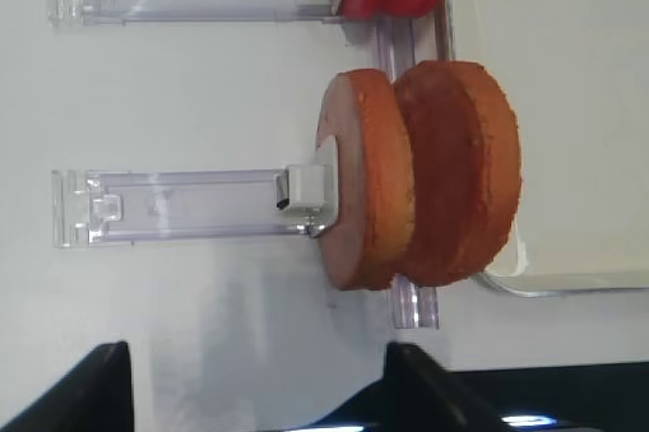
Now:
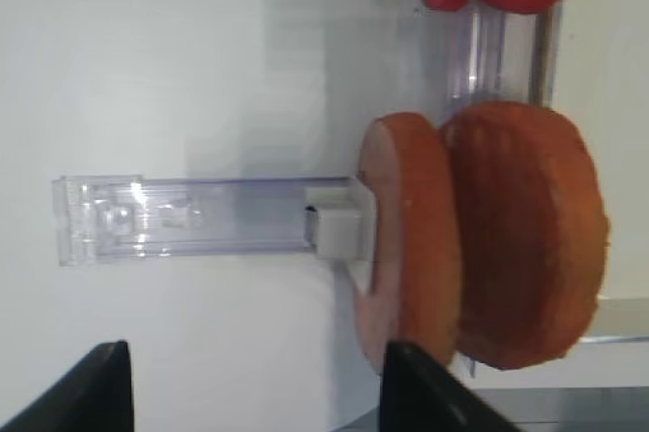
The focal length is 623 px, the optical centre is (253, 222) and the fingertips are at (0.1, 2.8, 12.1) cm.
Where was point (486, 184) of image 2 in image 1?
[425, 124]
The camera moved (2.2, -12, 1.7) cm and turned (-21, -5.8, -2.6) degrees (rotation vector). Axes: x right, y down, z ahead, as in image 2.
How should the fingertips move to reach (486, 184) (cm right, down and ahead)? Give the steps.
Same point in image 1: (425, 124)
Lens distortion: small
Corrected for the turn = (425, 124) rotated by (21, 5.8, 2.6) degrees = (537, -135)
Disparity in y = -135 - 184 = -319 px
Pixels from centre = -135 - 222 = -357 px
Depth = (focal length * move down - pixels from centre * move ahead) / disparity = (623 * (-12) - (-357) * 1.7) / (-319) = (-7476 - (-606.9)) / (-319) = -6869.1 / (-319) = 21.5 cm
Right of the camera = (x - centre x) * depth / focal length = (486 - 253) * 21.5 / 623 = 8.0 cm
Down from the camera = (y - centre y) * depth / focal length = (184 - 222) * 21.5 / 623 = -1.3 cm
Offset = (right, down, depth) - fingertips = (8.0, -1.3, 21.5) - (0.1, 2.8, 12.1) = (7.9, -4.1, 9.4) cm
If I closed now, would that point be between the fingertips? no
